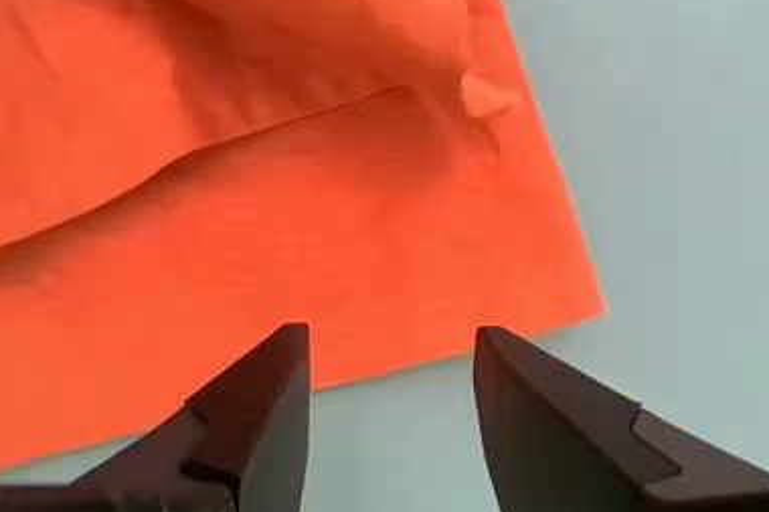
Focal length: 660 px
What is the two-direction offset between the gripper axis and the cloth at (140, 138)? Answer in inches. Left by 2.5 in, then up by 0.8 in.
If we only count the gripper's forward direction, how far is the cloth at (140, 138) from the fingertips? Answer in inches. Approximately 3.2 in.
